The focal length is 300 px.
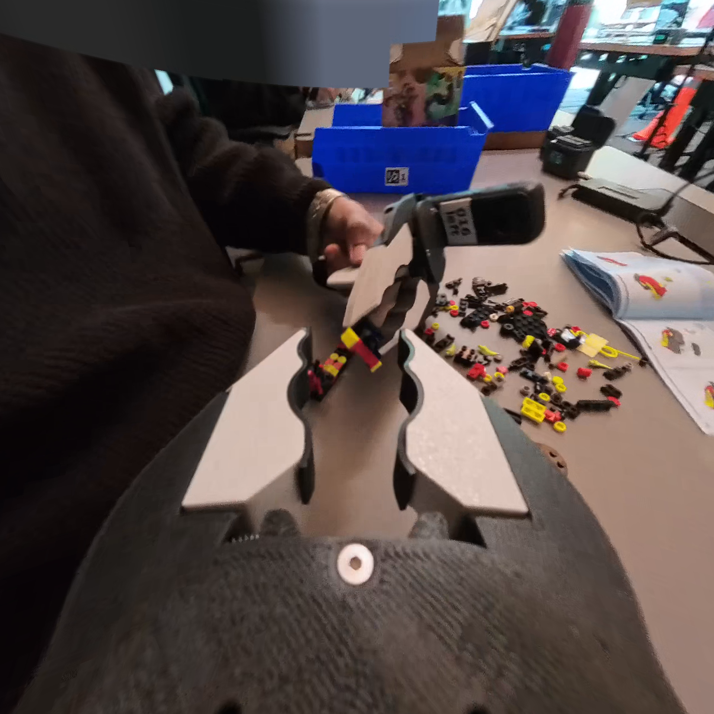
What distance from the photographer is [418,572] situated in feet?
0.16

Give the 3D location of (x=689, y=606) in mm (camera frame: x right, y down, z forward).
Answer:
(182, 137, 164)

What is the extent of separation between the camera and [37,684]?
1.62 inches

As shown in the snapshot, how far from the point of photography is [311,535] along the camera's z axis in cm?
19.1

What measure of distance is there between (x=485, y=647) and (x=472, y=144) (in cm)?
60.3

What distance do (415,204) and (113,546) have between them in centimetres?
26.0

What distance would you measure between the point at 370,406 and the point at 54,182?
0.840ft

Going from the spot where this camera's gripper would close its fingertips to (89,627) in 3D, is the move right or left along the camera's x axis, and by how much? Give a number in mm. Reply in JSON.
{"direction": "left", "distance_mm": 41}

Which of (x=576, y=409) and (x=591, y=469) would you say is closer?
(x=591, y=469)

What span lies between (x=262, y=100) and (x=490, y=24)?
2.411 feet

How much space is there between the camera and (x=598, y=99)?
251.6 centimetres

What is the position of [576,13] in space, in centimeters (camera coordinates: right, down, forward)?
(48.5, -75.9, 66.2)

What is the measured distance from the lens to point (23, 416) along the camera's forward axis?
156mm

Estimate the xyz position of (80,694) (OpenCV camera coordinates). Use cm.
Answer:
(-3.5, 4.3, 3.8)

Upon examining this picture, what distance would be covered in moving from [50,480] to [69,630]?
0.18 metres

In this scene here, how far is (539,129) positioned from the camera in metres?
0.72

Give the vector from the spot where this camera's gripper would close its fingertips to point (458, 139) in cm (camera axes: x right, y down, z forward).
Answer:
(16.1, -33.1, 32.3)

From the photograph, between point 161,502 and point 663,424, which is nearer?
point 161,502

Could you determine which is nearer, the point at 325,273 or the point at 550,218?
the point at 325,273

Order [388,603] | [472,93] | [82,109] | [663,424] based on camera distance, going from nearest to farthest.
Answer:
[388,603] < [82,109] < [663,424] < [472,93]

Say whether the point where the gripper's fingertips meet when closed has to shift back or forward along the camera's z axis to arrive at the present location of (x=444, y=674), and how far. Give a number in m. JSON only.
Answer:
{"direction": "back", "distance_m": 0.113}

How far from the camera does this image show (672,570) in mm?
175

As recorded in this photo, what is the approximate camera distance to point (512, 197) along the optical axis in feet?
0.73

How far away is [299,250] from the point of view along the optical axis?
1.144 feet

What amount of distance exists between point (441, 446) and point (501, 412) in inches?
0.94

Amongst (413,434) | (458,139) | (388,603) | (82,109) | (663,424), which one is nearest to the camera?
(388,603)

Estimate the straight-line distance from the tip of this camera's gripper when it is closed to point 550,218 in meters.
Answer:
0.49
